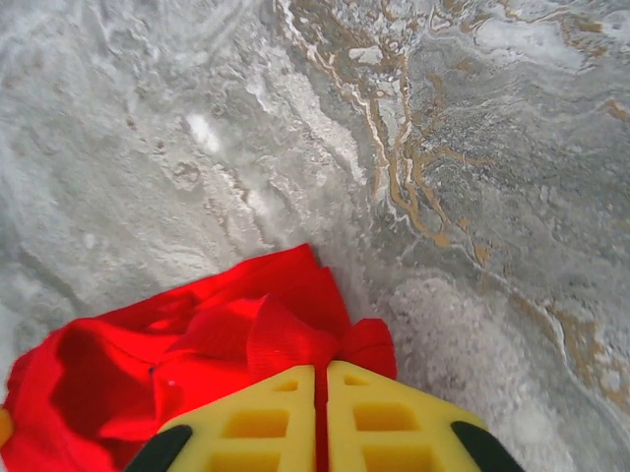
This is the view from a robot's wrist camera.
by how far is the cloth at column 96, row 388 above or below the gripper axis in the wrist cam image
Answer in a sentence. In the tool frame, the up-or-down offset from the tool line to the cloth is 8.0cm down.
Relative to where the hand is now, is the cloth left or right? Answer in a sentence. In this image, the cloth sits on the gripper's left.
How far must the jaws travel forward to reach the level of the cloth? Answer in a sentence. Along where the gripper points, the separation between its tips and the cloth is 7.2cm.
